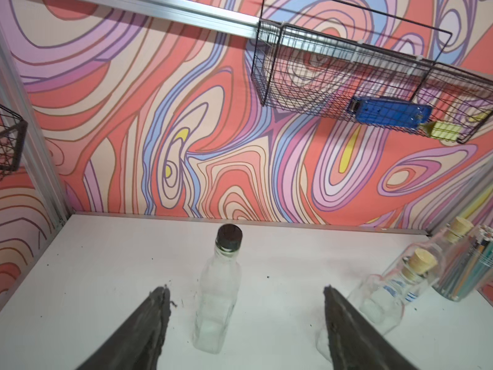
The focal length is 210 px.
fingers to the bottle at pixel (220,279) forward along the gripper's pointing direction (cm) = 11.2
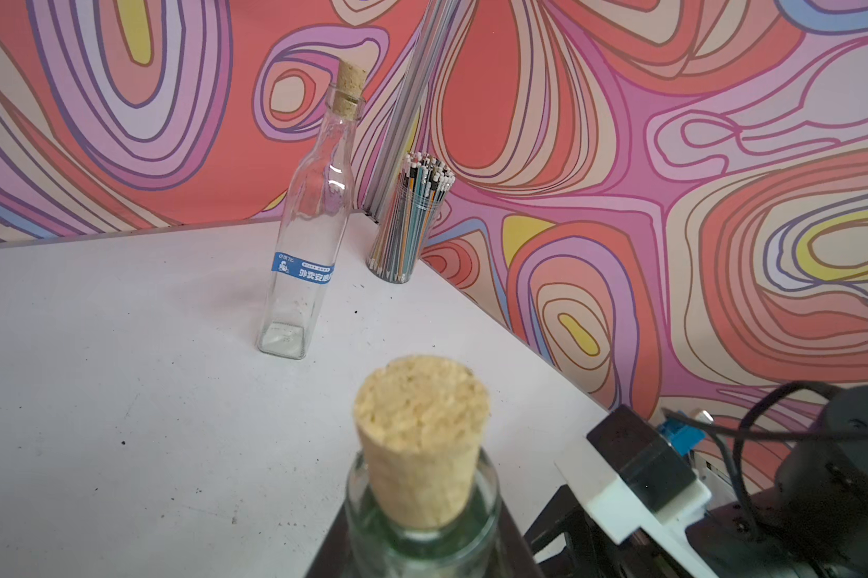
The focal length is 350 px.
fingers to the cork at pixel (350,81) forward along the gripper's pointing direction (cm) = 24.7
